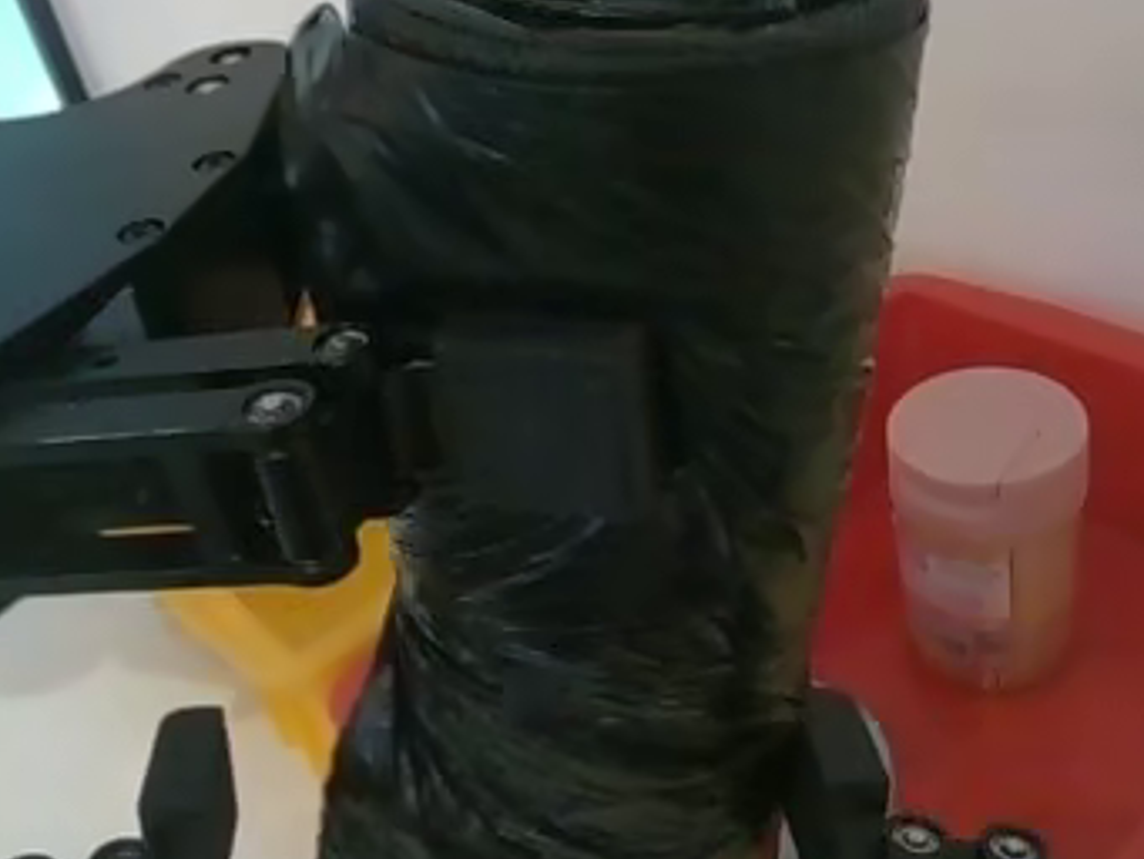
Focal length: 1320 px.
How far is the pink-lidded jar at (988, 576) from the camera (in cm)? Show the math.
Physical size: about 8.9 cm
Edge pixels: (988, 370), (988, 689)
Size in the image = 689 - 370 = 319 px
Distance = focal length * physical size / size in the image = 1320 * 8.9 / 319 = 36.8 cm
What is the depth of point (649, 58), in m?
0.094
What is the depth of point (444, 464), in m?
0.120
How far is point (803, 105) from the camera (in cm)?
9.8
